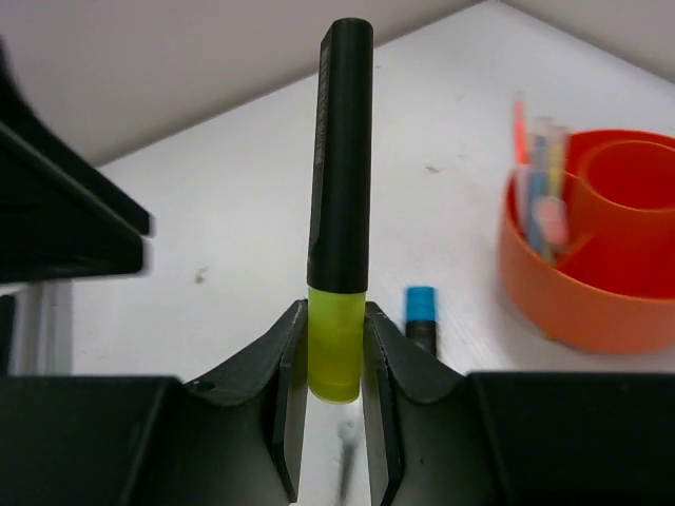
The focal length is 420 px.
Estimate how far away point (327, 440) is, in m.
0.302
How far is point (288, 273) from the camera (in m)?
0.403
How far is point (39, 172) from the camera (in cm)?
12.0
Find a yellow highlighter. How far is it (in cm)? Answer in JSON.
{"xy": [341, 189], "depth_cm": 11.2}
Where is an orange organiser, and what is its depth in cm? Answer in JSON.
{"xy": [605, 295], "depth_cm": 23.1}
